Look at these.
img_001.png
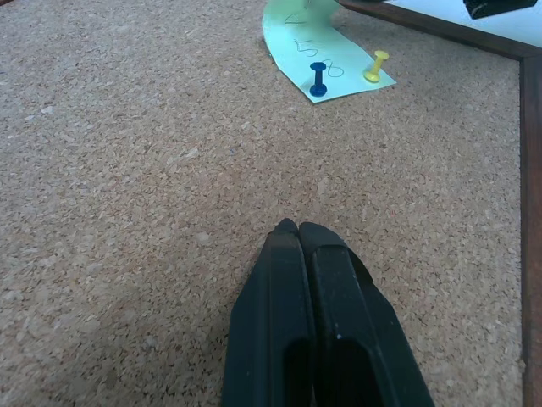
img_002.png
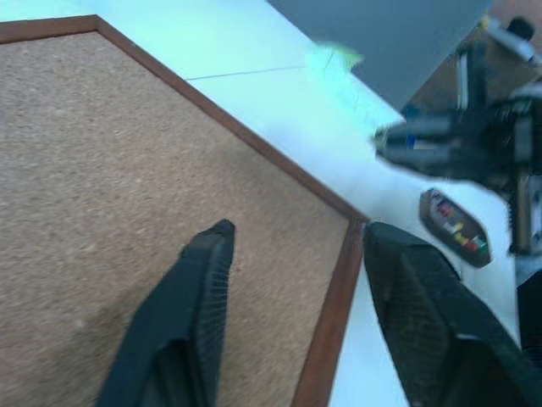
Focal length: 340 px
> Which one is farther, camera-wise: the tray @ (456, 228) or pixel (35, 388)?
The tray @ (456, 228).
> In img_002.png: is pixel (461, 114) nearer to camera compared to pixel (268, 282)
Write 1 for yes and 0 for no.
1
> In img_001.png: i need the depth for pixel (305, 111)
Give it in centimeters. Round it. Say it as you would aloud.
Fourteen centimetres.
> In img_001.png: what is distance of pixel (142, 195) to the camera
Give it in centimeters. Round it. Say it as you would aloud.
Eleven centimetres.
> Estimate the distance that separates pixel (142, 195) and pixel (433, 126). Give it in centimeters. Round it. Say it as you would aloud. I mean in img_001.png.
Twelve centimetres.
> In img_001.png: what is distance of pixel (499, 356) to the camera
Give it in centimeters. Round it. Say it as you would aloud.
Nine centimetres.
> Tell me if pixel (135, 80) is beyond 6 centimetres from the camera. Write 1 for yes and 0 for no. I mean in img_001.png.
1
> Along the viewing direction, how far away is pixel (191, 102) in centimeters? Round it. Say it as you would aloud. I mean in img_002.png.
Twenty-seven centimetres.
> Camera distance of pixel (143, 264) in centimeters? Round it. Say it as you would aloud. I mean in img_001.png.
Ten centimetres.
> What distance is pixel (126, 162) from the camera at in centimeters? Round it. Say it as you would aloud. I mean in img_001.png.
Twelve centimetres.
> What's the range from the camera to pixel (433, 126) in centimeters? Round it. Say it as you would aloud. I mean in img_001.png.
Fifteen centimetres.
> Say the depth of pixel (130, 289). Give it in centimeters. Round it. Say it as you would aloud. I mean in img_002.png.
Fifteen centimetres.
